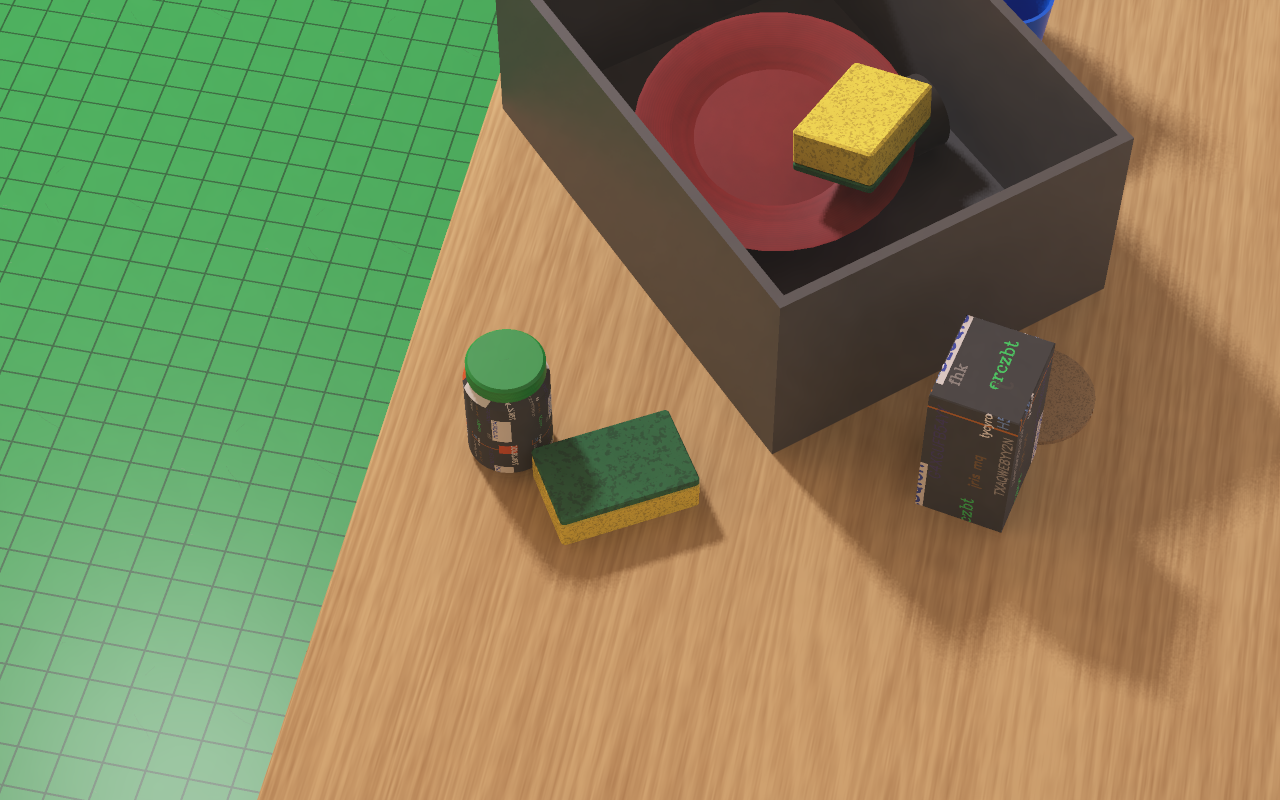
the box at [983, 422] distance from viewpoint:
193 cm.
the jar at [507, 399] observed depth:
198 cm.
pixel [678, 334] z-depth:
213 cm.
the sponge at [862, 127] depth estimate:
208 cm.
camera range to pixel [996, 322]:
211 cm.
camera depth of pixel [787, 344]:
197 cm.
